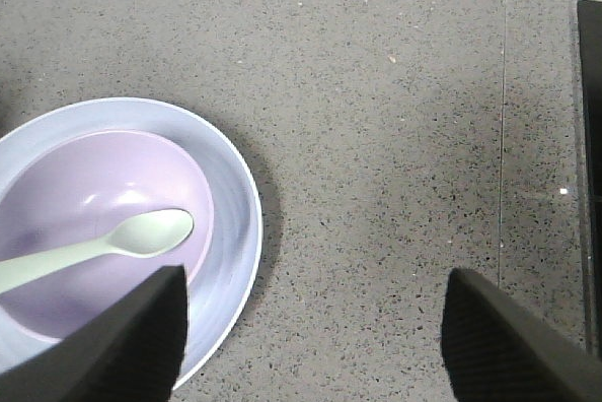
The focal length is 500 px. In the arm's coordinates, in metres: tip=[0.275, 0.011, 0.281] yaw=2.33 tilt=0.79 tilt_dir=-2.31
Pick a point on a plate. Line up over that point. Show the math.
Plate: pixel (233, 204)
Spot straight below the gripper: (332, 366)
Error right in the image ≈ -0.069 m
Error up in the image ≈ 0.104 m
Image right, in the arm's axes = (cos(yaw), sin(yaw)) = (cos(2.33), sin(2.33)) = (-0.688, 0.725)
Image up, in the arm's axes = (-sin(yaw), cos(yaw)) = (-0.725, -0.688)
Move = error right * image right + error up * image up = -0.069 * (-0.688, 0.725) + 0.104 * (-0.725, -0.688) = (-0.028, -0.122) m
Target = tip + move = (0.275, 0.011) + (-0.028, -0.122) = (0.247, -0.111) m
Length of the move = sqrt((-0.028)^2 + (-0.122)^2) = 0.125 m
Already lined up (within 0.02 m)? 0.125 >= 0.02, so no
